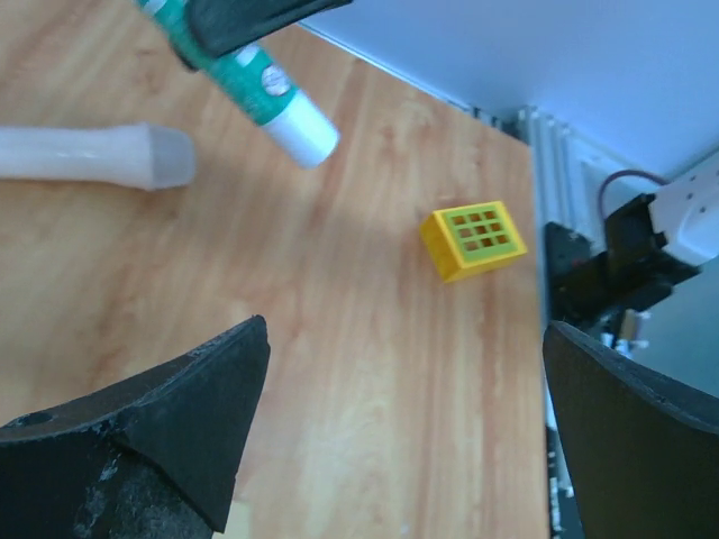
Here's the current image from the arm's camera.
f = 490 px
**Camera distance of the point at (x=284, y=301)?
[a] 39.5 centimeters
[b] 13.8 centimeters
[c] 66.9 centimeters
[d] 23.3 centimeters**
a

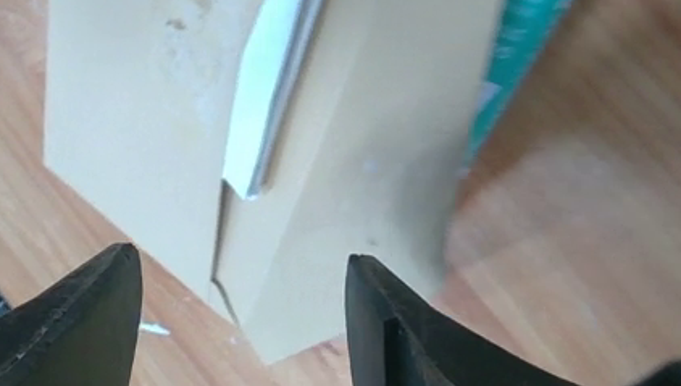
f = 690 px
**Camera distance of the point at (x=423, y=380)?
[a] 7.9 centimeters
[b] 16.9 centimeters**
a

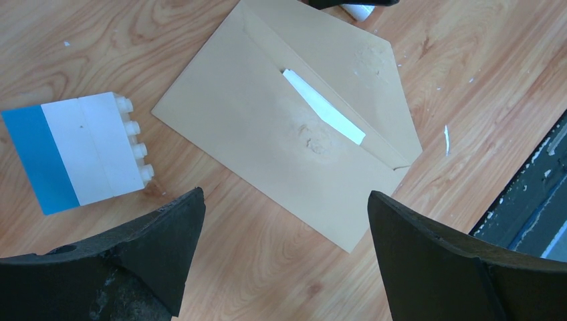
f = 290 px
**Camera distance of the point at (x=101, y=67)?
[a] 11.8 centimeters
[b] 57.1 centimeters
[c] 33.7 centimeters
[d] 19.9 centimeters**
d

